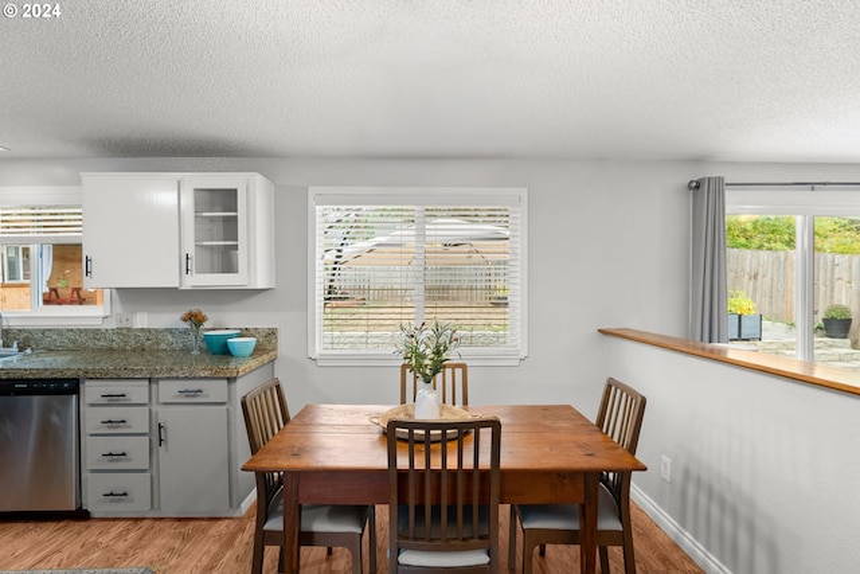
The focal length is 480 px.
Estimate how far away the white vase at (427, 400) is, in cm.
212.7
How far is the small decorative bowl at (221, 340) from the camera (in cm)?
343.2
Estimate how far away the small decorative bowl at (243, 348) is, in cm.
332.4
